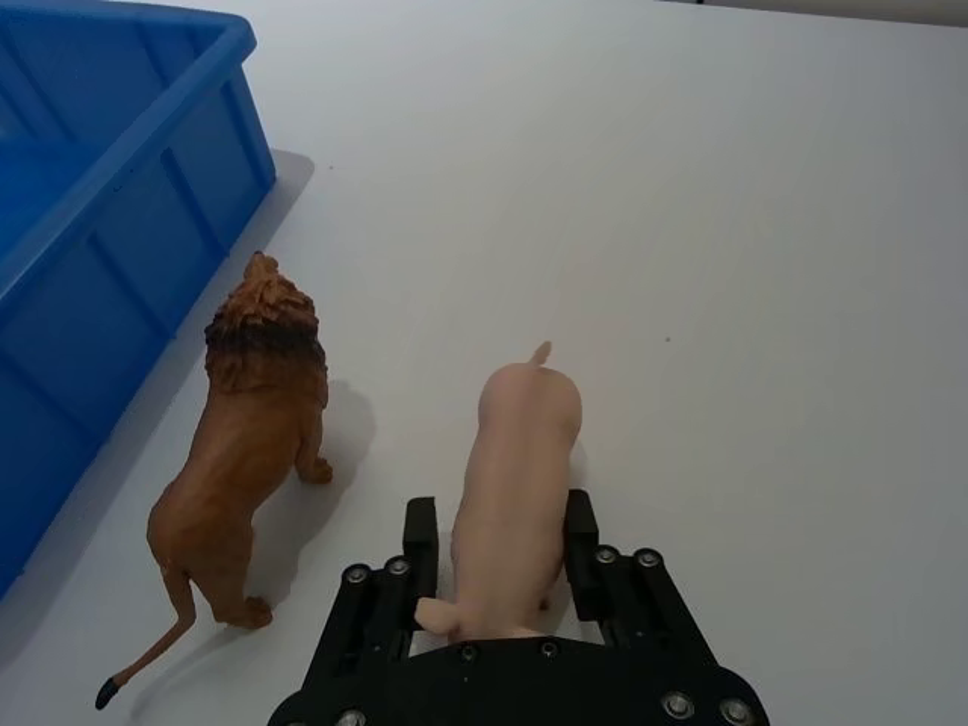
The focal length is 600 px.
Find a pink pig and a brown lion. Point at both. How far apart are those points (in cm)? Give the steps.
Pink pig: pixel (521, 440), depth ≈ 16.5 cm
Brown lion: pixel (248, 456), depth ≈ 15.4 cm
Difference across the image ≈ 7.1 cm
Depth difference = 16.5 - 15.4 = 1.1 cm
Straight-line distance = sqrt(difference across the image^2 + depth difference^2) = sqrt(7.1^2 + 1.1^2) = 7.2 cm
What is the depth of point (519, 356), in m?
0.226
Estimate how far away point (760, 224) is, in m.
0.262
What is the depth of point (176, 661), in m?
0.165
